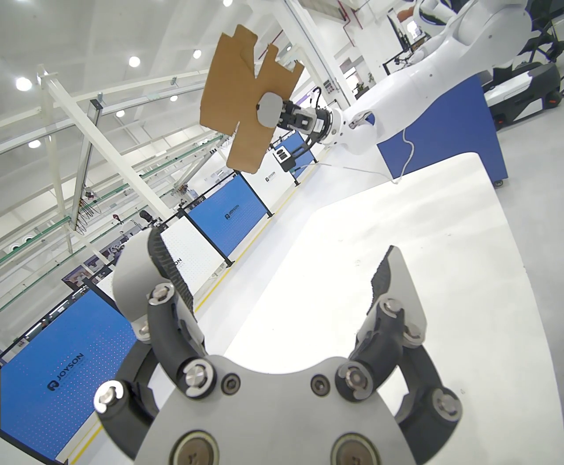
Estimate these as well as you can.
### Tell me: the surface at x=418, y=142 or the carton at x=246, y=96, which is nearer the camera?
The carton at x=246, y=96.

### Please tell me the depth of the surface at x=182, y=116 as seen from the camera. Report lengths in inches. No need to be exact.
220 in.

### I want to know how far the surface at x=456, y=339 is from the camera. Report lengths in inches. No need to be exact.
11 in.

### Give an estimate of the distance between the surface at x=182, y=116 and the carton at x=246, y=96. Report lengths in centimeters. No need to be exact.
649 cm.

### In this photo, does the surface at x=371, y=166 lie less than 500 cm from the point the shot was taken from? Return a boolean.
True

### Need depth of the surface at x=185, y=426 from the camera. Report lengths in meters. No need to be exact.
0.05 m.

